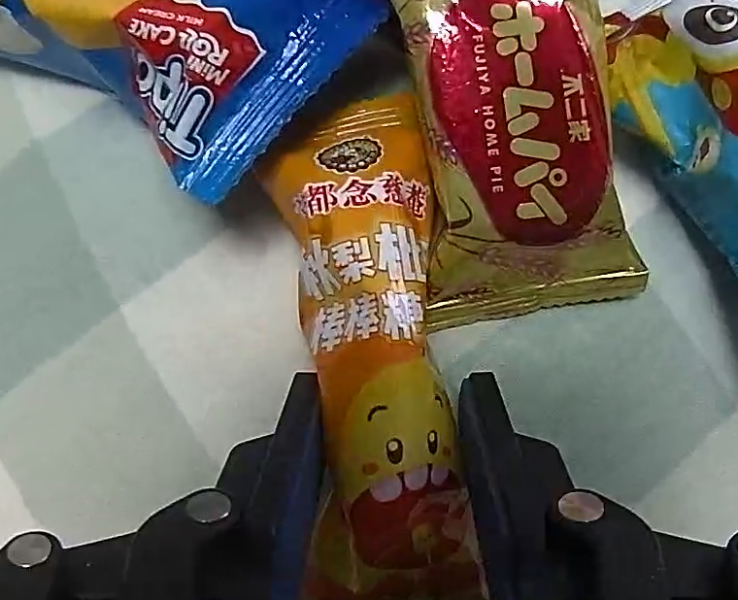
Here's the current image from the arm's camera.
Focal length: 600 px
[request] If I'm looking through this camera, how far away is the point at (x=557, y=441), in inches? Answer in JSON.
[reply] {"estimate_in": 5.0}
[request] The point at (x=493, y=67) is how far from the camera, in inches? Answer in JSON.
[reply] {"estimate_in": 4.0}
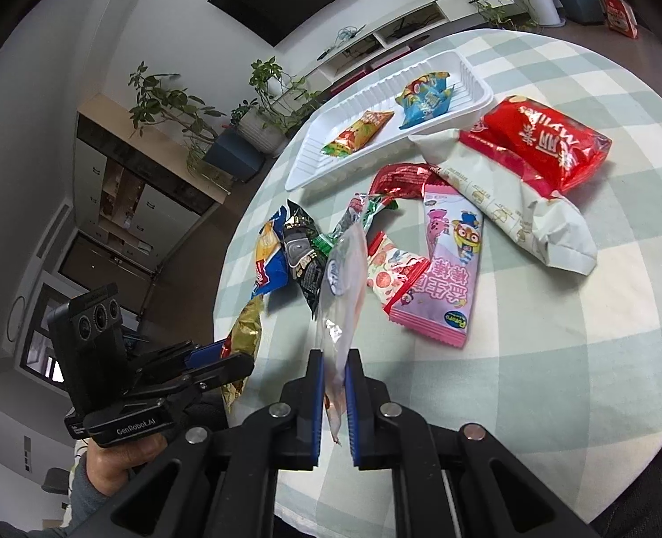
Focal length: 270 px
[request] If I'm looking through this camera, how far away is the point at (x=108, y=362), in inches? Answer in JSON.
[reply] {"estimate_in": 6.2}
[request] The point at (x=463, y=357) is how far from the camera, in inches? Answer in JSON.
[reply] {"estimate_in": 5.3}
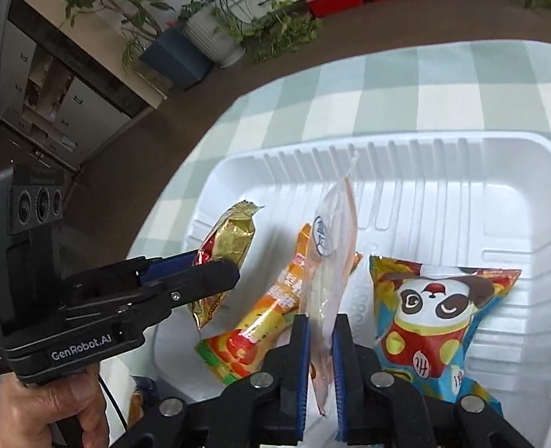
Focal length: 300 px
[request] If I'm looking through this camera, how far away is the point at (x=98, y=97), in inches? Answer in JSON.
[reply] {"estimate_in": 104.1}
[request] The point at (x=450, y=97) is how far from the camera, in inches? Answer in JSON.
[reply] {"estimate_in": 7.5}
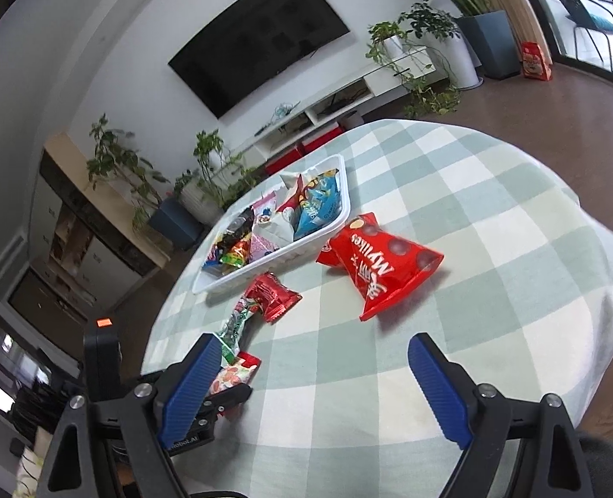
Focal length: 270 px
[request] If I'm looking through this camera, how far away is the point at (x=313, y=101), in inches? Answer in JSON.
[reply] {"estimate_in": 67.7}
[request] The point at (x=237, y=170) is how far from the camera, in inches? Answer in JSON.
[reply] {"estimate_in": 81.4}
